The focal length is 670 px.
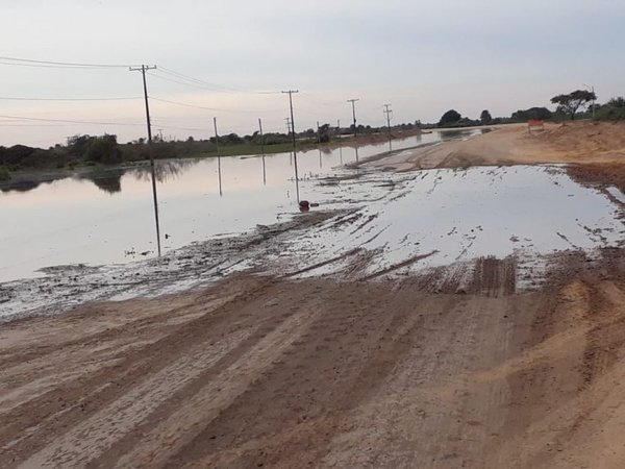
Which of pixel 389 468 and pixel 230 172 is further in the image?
pixel 230 172

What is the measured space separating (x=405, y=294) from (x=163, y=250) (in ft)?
25.0

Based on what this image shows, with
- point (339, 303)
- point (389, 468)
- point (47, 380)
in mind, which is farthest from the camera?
point (339, 303)

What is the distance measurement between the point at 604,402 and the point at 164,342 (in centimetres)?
476

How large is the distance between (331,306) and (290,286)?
1634mm

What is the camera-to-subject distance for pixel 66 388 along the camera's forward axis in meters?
6.49

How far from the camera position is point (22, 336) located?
864 cm

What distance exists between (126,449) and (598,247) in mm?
9639

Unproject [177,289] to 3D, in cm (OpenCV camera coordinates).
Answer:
(-220, 89, 1095)

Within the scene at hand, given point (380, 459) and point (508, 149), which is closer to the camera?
point (380, 459)

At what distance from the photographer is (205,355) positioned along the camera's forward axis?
7.20m

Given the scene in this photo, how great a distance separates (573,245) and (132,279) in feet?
26.6

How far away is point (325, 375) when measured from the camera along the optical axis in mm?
6348

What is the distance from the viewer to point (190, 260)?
13.8 meters

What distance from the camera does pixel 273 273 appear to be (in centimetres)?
1163

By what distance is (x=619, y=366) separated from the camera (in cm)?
612

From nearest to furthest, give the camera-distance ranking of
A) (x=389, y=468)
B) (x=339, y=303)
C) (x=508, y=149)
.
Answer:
(x=389, y=468) < (x=339, y=303) < (x=508, y=149)

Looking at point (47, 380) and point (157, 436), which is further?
point (47, 380)

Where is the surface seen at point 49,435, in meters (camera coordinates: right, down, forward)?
(-2.14, 1.63, 5.45)

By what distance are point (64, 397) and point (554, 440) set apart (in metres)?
4.30

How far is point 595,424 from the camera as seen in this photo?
5.02 meters

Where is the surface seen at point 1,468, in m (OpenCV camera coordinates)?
(-2.29, 1.72, 4.94)

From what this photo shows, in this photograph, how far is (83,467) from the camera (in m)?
4.88
